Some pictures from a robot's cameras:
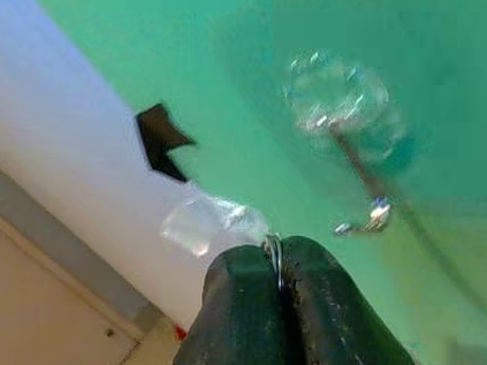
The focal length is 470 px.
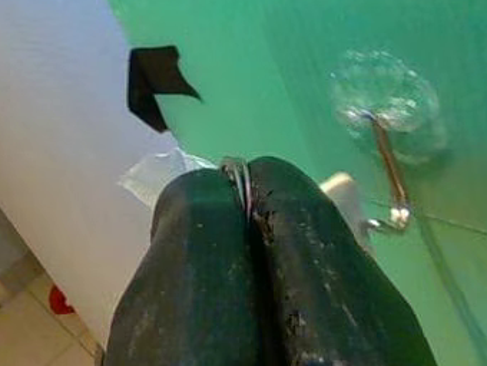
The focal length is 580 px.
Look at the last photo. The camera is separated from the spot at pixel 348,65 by 121mm.
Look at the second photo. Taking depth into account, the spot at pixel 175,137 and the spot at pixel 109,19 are 48mm apart.
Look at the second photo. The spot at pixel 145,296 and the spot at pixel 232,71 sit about 99mm from each other.
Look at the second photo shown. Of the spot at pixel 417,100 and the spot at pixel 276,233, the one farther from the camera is the spot at pixel 417,100.
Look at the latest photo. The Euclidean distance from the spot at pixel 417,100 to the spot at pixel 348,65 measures 16mm.
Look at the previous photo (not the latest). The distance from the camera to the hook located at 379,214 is 110mm.
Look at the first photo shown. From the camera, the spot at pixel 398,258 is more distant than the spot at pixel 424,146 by 36mm.
